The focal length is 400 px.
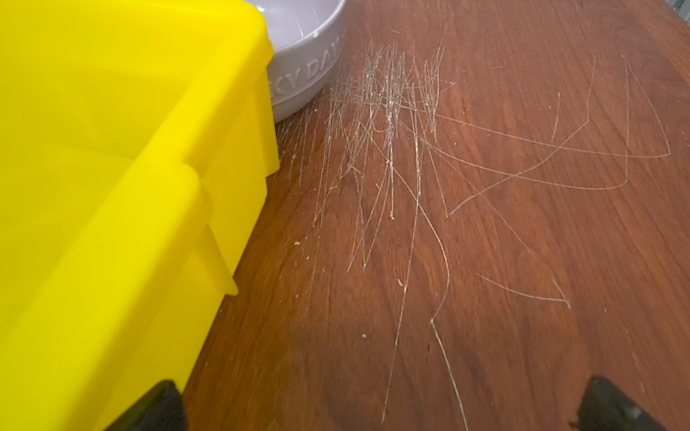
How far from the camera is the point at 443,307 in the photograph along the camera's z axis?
0.190m

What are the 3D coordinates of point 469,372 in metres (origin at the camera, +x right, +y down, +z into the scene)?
(0.054, 0.062, 0.174)

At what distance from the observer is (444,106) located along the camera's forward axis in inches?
10.47

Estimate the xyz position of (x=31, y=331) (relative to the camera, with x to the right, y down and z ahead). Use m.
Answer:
(-0.061, 0.021, 0.088)

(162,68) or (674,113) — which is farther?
(674,113)

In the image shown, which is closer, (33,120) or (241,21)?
(241,21)

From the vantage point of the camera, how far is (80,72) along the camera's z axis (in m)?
0.200

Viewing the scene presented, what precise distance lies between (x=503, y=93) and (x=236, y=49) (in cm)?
20.4

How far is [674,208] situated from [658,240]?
0.028 m

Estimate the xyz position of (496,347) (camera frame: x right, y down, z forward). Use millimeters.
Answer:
(68, 54, 179)

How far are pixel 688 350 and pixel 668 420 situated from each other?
0.035 m

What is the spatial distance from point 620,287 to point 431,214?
0.099 meters

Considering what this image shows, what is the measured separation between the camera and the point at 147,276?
0.095 meters

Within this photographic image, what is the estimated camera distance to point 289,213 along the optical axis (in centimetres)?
22.2

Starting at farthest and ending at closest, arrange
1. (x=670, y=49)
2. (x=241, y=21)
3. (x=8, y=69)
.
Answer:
(x=670, y=49)
(x=8, y=69)
(x=241, y=21)

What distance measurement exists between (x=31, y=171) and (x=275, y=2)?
0.181m

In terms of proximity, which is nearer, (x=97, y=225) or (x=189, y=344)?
(x=97, y=225)

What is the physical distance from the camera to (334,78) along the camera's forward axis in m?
0.286

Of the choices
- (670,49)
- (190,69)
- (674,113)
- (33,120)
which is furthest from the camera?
(670,49)

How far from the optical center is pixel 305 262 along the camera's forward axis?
20.5cm

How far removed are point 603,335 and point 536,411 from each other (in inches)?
1.94

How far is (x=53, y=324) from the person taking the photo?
0.088 meters

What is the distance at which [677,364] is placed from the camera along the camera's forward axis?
0.172 m
